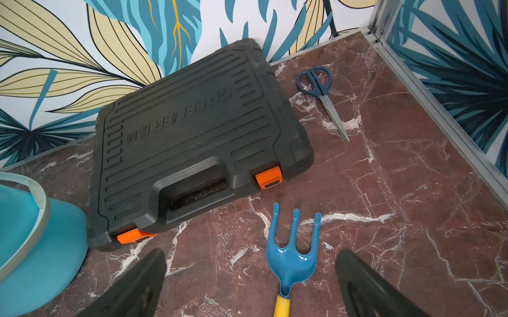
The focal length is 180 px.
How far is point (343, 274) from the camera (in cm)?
8.9
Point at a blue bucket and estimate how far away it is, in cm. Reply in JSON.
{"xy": [43, 238], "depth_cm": 25.6}
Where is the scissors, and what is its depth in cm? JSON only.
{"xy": [320, 88], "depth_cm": 34.9}
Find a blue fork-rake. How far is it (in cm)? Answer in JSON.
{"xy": [293, 265], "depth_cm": 25.2}
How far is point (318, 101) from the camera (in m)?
0.35
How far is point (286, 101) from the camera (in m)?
0.28
